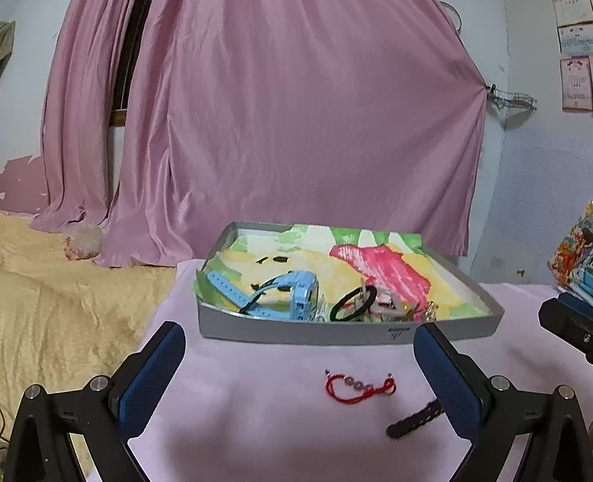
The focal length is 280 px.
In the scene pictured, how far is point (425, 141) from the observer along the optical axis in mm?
1039

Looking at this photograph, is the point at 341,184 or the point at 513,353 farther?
the point at 341,184

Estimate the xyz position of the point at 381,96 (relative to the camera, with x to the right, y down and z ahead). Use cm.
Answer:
(34.1, -59.0, 97.5)

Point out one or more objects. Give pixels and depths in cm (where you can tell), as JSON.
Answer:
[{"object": "tray", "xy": [304, 331], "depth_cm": 22.6}, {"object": "red bracelet", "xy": [360, 385]}]

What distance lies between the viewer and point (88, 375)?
0.362 m

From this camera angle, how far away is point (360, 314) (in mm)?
245

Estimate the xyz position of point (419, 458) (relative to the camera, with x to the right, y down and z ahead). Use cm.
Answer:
(8.3, 14.7, 12.9)

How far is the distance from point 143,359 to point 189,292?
0.722 ft

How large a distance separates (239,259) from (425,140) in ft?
3.358

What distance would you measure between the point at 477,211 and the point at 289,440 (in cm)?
151.2

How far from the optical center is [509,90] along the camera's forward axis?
1011mm

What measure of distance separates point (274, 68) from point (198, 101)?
31.0 cm

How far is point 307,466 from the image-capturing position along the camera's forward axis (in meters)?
0.126

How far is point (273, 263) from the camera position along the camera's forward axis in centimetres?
38.2

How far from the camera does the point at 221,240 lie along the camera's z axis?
0.374 m

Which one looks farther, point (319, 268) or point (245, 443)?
point (319, 268)

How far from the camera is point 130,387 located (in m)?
0.061

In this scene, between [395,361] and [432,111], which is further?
[432,111]
